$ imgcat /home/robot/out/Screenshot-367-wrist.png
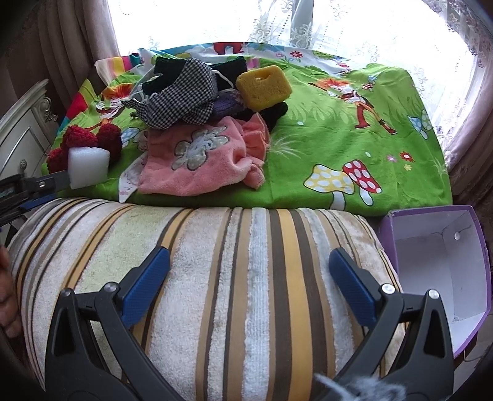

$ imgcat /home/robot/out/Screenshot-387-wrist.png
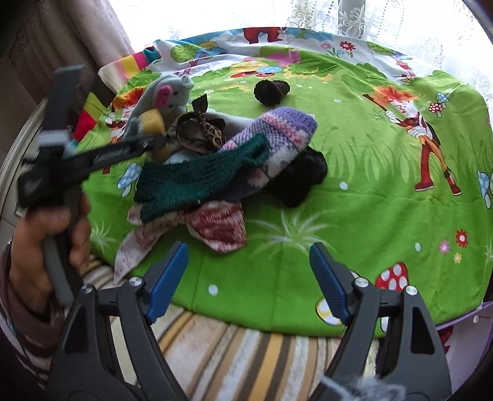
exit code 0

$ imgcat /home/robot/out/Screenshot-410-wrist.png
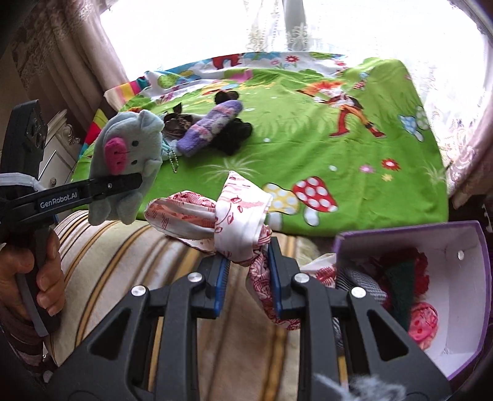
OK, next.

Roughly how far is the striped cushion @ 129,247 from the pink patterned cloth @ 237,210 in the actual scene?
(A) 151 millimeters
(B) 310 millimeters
(A) 151 millimeters
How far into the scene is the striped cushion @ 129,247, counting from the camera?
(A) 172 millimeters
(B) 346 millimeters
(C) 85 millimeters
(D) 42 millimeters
(A) 172 millimeters
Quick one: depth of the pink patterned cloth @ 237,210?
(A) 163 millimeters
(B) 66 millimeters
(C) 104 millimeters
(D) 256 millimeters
(C) 104 millimeters
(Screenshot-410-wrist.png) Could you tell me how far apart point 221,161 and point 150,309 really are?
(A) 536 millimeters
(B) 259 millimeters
(B) 259 millimeters
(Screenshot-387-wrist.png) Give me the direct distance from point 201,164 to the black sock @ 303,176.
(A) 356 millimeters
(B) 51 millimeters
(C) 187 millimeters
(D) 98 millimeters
(D) 98 millimeters
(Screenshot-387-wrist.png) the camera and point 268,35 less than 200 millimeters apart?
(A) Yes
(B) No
(B) No
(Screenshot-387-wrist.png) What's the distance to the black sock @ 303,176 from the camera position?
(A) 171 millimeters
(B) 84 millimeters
(A) 171 millimeters
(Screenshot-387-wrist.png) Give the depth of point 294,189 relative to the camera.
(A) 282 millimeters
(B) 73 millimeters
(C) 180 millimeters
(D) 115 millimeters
(C) 180 millimeters
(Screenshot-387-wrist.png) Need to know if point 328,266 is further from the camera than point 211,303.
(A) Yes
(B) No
(B) No
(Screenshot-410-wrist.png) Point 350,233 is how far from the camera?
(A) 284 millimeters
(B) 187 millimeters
(B) 187 millimeters
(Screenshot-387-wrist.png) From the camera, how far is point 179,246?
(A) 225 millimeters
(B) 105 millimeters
(B) 105 millimeters
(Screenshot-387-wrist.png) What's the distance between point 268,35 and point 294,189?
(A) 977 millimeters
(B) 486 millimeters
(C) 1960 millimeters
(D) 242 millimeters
(B) 486 millimeters
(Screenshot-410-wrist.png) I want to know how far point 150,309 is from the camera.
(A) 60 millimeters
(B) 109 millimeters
(A) 60 millimeters
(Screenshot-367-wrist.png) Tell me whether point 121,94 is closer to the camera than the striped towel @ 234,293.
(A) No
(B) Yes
(A) No
